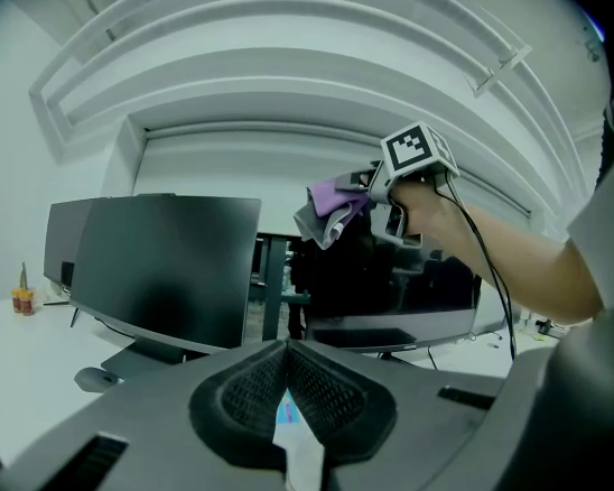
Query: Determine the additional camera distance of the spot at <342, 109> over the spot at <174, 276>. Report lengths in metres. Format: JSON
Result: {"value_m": 0.443}
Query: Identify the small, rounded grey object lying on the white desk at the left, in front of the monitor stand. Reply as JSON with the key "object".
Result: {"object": "computer mouse"}
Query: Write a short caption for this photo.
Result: Wiping down monitors with a hand-held gripper
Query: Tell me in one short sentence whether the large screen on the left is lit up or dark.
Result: The screen is dark.
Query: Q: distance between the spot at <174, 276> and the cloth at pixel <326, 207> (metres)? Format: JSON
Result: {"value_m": 0.334}
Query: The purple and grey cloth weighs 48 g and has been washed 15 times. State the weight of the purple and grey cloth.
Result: 48 g
